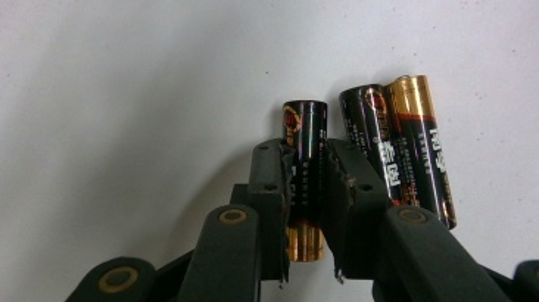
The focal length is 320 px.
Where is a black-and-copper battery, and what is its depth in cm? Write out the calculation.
Position in the image: (305, 114)
Edge pixels: (304, 100), (304, 261)
Apparent span = 261 - 100 = 161 px
Real span ≈ 4.5 cm
Depth = focal length × real span / apparent span = 320 × 4.5 / 161 = 8.9 cm
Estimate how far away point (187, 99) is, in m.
0.11
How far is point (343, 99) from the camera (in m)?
0.10
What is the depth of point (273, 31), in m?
0.11
